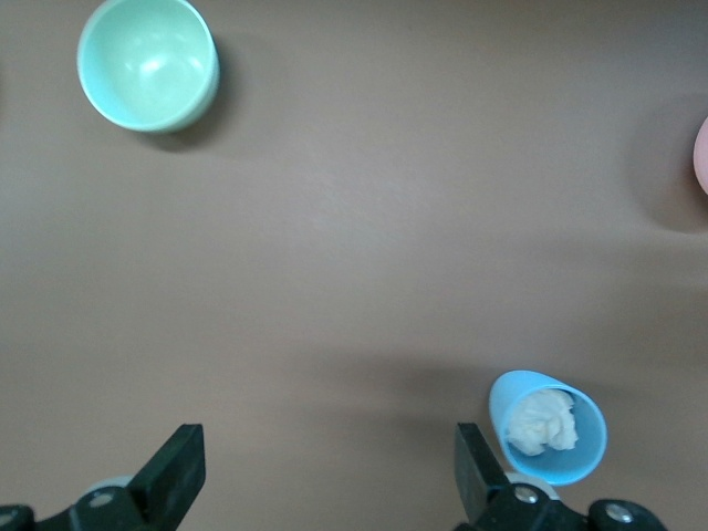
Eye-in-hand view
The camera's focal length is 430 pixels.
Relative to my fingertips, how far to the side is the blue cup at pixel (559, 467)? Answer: Right 17.7cm.
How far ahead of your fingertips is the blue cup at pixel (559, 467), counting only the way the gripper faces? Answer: 17.9cm.
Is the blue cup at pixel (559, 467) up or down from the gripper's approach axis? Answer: Down.
